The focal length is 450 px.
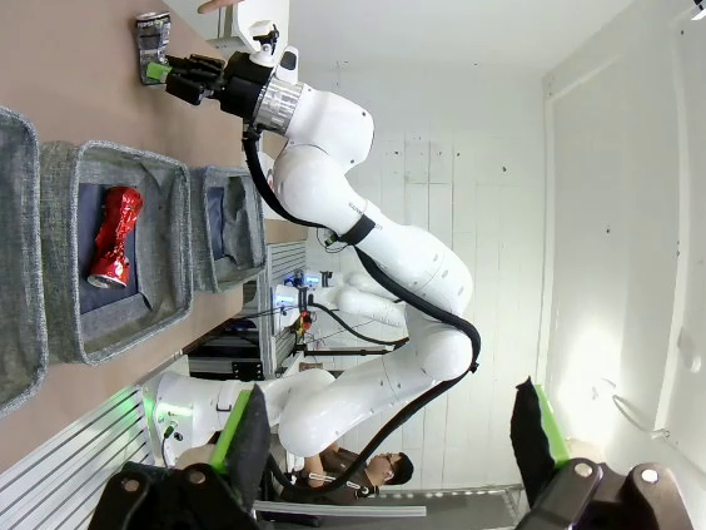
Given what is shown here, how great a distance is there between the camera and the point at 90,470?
2.125 feet

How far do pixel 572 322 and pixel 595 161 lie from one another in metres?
1.22

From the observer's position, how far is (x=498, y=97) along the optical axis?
3.51 meters

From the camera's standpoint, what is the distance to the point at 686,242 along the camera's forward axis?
5.991 feet

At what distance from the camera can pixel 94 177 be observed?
489mm

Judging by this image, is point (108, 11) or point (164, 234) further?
point (164, 234)

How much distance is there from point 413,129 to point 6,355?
11.723 ft

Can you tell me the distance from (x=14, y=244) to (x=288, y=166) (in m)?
0.38

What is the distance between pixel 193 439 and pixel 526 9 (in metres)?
2.92

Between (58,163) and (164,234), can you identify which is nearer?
(58,163)

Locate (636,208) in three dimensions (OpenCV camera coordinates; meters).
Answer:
(1.665, -0.344, 2.298)

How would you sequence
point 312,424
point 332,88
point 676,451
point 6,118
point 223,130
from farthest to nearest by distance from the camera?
point 332,88
point 676,451
point 223,130
point 312,424
point 6,118

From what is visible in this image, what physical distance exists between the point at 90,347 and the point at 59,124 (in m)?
0.26

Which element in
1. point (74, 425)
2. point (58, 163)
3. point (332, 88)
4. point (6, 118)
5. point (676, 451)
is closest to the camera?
point (6, 118)

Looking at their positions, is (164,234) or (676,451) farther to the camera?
(676,451)

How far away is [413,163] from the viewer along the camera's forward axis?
3.62 meters

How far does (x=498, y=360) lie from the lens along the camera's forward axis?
3.77 metres

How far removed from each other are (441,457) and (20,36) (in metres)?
4.32

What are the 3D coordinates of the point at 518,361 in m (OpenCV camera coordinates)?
(1.464, 0.847, 3.762)

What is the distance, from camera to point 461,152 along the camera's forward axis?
3.59m

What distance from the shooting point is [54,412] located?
411 millimetres

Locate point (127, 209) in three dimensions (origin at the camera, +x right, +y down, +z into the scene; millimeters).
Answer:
(-277, -69, 508)

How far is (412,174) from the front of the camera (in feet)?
11.93
